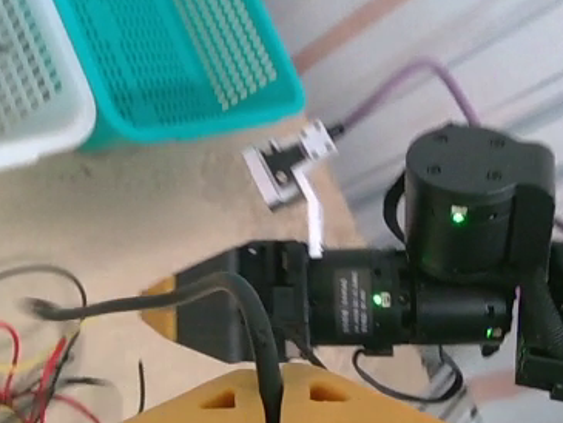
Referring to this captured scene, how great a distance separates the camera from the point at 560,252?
33.7 cm

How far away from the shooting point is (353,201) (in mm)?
887

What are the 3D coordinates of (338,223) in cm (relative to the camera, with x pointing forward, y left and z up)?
(78.6, -7.3, -1.4)

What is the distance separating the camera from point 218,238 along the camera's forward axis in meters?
0.626

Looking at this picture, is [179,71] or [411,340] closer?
[411,340]

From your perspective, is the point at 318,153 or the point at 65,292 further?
the point at 65,292

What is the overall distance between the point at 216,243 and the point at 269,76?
0.189 m

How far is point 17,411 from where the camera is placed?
1.401 feet

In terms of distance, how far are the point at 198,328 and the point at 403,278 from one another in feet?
0.372

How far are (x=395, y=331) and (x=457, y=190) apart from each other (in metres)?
0.097

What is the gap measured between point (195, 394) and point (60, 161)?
48.3 cm

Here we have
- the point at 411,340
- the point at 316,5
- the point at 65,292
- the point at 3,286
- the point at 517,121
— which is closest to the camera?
the point at 411,340

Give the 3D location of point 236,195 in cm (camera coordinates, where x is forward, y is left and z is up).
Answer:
(67.1, 5.0, 1.9)

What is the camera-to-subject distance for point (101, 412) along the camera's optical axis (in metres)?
0.472

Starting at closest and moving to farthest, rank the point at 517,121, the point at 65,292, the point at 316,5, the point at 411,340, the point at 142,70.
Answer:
the point at 411,340 → the point at 65,292 → the point at 142,70 → the point at 517,121 → the point at 316,5

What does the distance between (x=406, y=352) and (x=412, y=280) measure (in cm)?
48.8

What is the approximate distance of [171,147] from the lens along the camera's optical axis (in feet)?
2.053

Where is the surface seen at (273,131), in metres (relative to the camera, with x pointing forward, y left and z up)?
(0.760, 0.010, 0.101)

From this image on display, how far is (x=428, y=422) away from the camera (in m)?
0.074

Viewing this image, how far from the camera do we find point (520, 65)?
2.342ft

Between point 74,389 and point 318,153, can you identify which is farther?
point 74,389

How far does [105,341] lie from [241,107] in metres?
0.300

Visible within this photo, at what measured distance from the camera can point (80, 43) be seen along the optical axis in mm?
449
